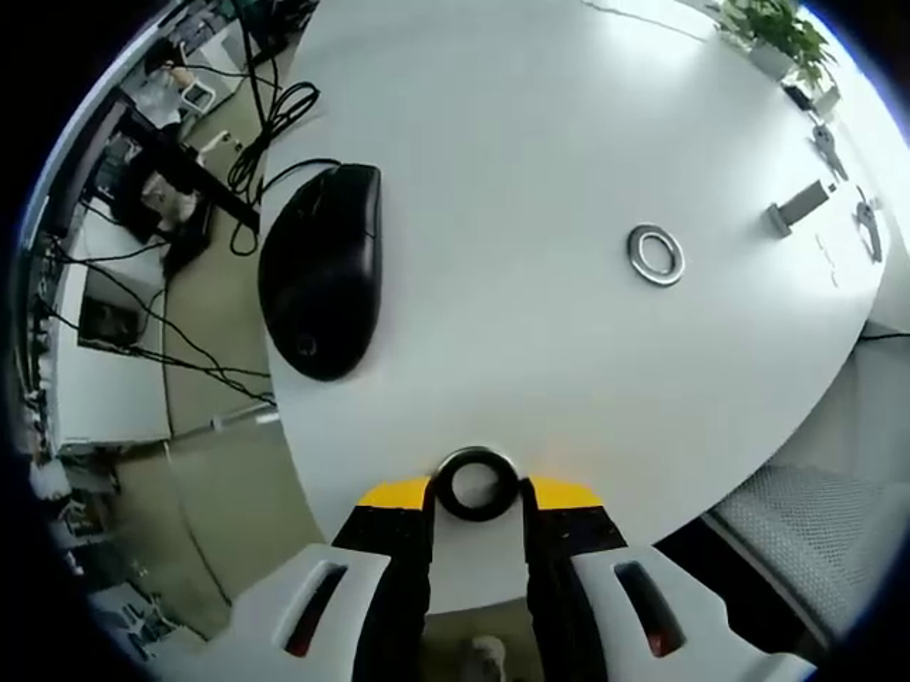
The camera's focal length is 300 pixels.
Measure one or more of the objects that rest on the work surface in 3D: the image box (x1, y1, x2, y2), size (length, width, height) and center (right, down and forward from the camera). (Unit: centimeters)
1. black computer mouse: [259, 163, 381, 381], [11.2, 6.5, 2.7], [-6.7, -3.8, 14.0] cm

